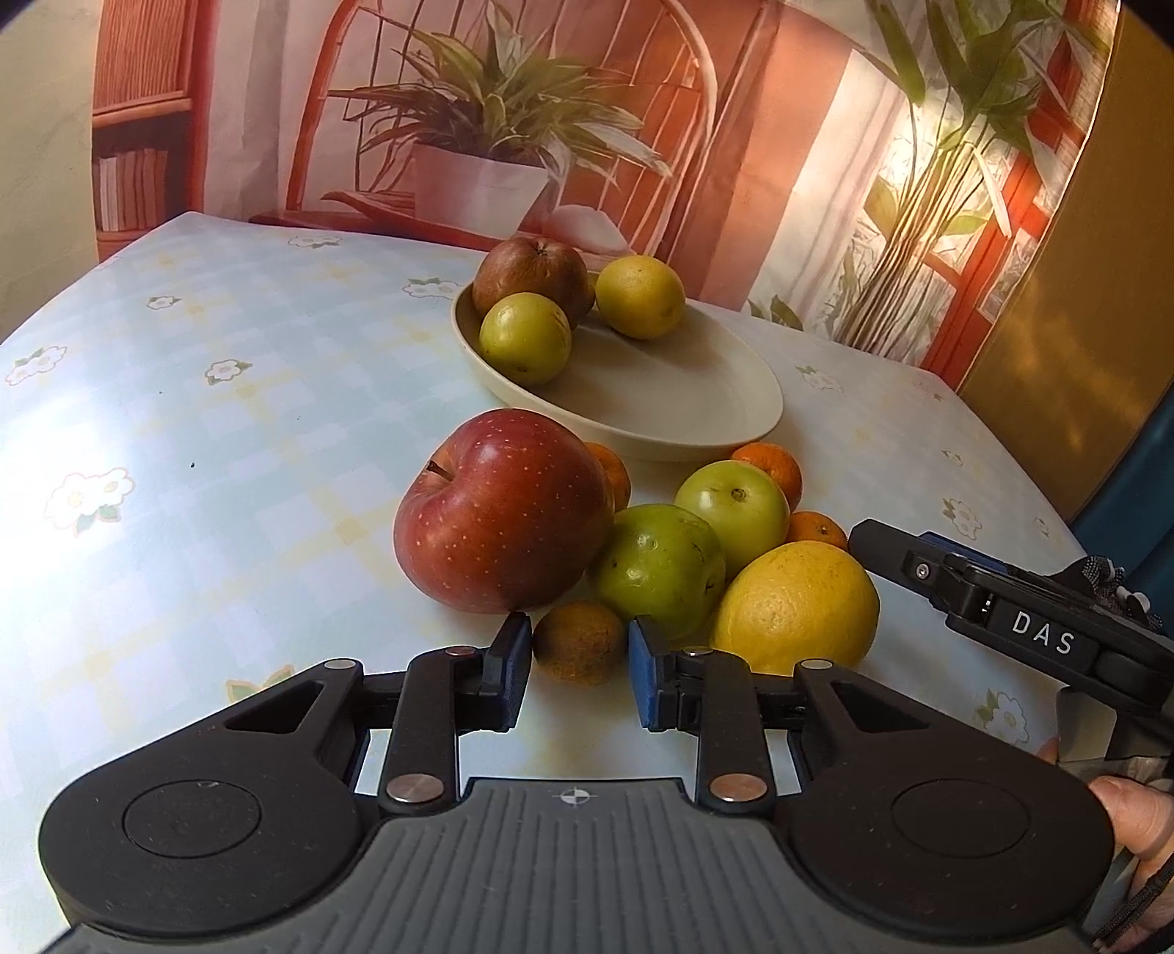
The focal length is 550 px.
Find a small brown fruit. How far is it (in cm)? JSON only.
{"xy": [578, 643], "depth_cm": 14.6}
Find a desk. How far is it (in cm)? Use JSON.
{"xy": [221, 455], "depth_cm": 19.9}
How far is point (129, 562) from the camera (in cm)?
15.0
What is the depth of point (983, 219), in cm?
48.3
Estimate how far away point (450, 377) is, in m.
0.28
